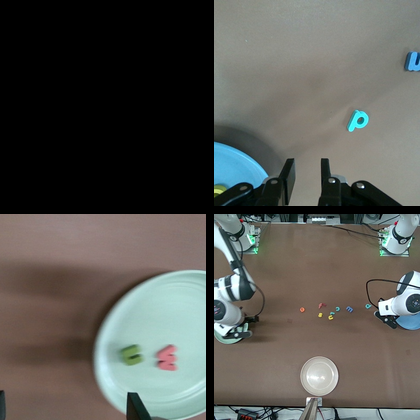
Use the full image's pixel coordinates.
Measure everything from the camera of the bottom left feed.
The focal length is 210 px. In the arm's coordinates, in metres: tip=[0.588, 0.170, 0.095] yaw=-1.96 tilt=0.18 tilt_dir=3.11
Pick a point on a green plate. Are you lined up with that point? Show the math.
Green plate: pixel (176, 315)
Where the gripper would land: (66, 347)
Error right in the picture ~ 0.133 m
Error up in the picture ~ 0.038 m
Picture right, in the arm's axes = (cos(yaw), sin(yaw)) = (cos(-1.96), sin(-1.96)) = (-0.379, -0.925)
Picture up, in the arm's axes = (-sin(yaw), cos(yaw)) = (0.925, -0.379)
Move = error right * picture right + error up * picture up = 0.133 * (-0.379, -0.925) + 0.038 * (0.925, -0.379) = (-0.015, -0.137) m
Target = tip + move = (0.588, 0.170) + (-0.015, -0.137) = (0.573, 0.033) m
Distance to move = sqrt((-0.015)**2 + (-0.137)**2) = 0.138 m
Lined up (within 0.02 m)? 0.138 >= 0.02, so no
